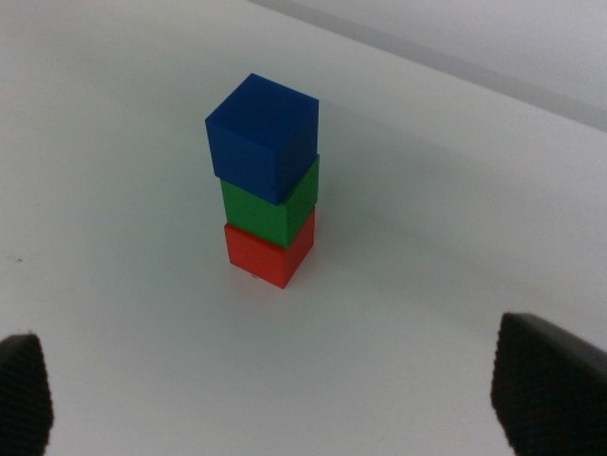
1. Approach-axis distance from fingertips to the blue cube @ (264,120), please. Use meters. Leave out the unit.
0.240
2. Say whether the green cube @ (267,221) is less than 0.4m from the pincer tips. (yes/no)
yes
3. In the gripper frame, how far must I translate up or down so I'm aligned with the blue cube @ (264,120) (meters)? Leave out the unit. Count down as positive.
-0.016
